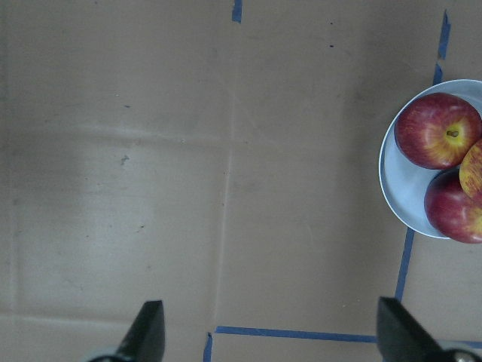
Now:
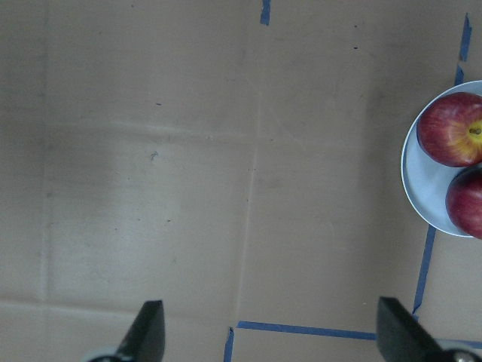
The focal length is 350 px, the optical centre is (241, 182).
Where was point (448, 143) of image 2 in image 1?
[425, 146]
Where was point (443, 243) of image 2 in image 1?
[422, 245]
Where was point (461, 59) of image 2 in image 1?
[439, 57]
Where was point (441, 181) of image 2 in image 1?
[420, 182]
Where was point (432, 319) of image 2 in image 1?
hidden
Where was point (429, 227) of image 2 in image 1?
[408, 229]
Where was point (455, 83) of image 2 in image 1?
[433, 82]
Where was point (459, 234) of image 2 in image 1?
[437, 235]
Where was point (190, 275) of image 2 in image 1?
[165, 282]
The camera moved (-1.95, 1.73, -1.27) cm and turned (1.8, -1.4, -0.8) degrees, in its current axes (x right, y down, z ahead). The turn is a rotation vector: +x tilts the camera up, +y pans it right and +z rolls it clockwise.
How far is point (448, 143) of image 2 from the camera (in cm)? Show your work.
In image 1: (425, 146)
Lens distortion: small
Without the rotation = (425, 146) rotated by (-1.8, 1.4, 0.8) degrees = (436, 159)
Parallax in y = 159 − 143 = 16 px
Pixels from centre = 159 − 182 = -23 px
Depth = (focal length × move down − pixels from centre × move ahead) ÷ parallax = (350 × 1.73 − (-23) × (-1.27)) ÷ 16 = (605.5 − 29.21) ÷ 16 = 576.29 ÷ 16 = 36.0 cm
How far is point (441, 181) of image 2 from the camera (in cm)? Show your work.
In image 1: (420, 182)
Lens distortion: small
Without the rotation = (420, 182) rotated by (-1.8, 1.4, 0.8) degrees = (431, 196)
Parallax in y = 196 − 181 = 15 px
Pixels from centre = 196 − 182 = 14 px
Depth = (focal length × move down − pixels from centre × move ahead) ÷ parallax = (350 × 1.73 − 14 × (-1.27)) ÷ 15 = (605.5 − (-17.78)) ÷ 15 = 623.28 ÷ 15 = 41.6 cm
